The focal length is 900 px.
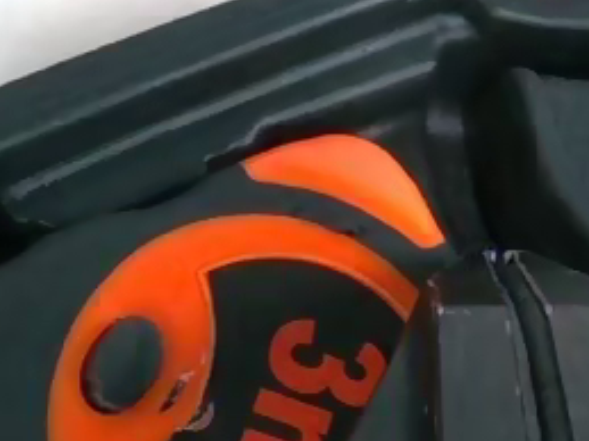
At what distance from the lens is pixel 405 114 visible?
0.398 ft

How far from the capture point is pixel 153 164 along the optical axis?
116 mm

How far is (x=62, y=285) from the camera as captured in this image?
9.3 centimetres

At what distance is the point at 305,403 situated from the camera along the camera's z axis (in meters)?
0.094

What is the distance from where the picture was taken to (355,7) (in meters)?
0.114

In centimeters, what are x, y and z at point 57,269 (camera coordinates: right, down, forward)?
(-2.3, 0.5, 9.4)

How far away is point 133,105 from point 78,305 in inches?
1.00

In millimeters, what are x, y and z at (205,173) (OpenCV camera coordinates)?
(-10, -6, 113)

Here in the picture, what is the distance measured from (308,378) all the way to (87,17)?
8.1 cm

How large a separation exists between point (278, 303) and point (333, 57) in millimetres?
36

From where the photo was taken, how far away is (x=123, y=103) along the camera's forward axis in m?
0.104

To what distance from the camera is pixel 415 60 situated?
11.9 cm

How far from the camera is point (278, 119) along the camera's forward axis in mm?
118

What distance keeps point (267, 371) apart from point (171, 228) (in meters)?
0.019

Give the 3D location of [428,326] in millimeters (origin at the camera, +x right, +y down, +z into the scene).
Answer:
(11, 9, 73)

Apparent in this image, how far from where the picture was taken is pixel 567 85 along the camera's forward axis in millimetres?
109

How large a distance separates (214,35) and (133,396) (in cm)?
4.4
